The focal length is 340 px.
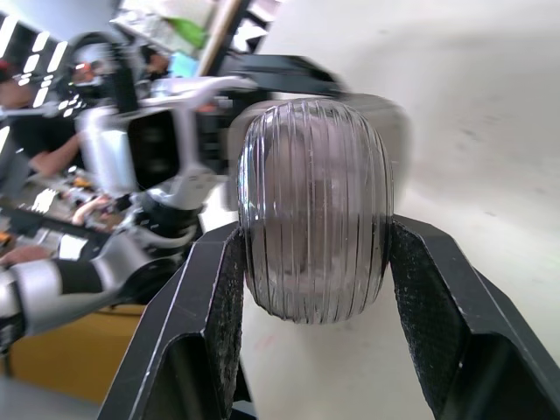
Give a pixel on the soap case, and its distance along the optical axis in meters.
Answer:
(315, 210), 0.084 meters

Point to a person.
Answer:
[40, 140]

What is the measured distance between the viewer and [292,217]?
85 mm

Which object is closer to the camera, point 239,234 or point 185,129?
point 239,234

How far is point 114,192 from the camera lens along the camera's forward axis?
189 mm

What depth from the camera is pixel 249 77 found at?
204 millimetres

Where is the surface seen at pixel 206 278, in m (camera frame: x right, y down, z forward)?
(-0.014, 0.013, 0.065)

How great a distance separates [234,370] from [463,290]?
4.8 centimetres

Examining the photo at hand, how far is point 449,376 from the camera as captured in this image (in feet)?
0.201

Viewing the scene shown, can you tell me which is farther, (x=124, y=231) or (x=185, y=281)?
(x=124, y=231)

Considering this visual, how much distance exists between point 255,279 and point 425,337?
0.044 m

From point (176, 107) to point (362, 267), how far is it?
0.143 m

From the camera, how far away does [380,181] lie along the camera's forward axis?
0.283 ft

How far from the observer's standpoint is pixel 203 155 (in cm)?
19.8

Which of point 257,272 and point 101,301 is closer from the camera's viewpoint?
point 257,272

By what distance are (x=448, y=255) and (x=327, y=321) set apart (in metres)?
0.042

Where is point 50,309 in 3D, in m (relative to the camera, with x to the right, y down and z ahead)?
(-0.208, 0.089, 0.303)

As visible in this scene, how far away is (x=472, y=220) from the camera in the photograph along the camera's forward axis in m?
0.186

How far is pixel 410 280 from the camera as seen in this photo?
7.8 centimetres
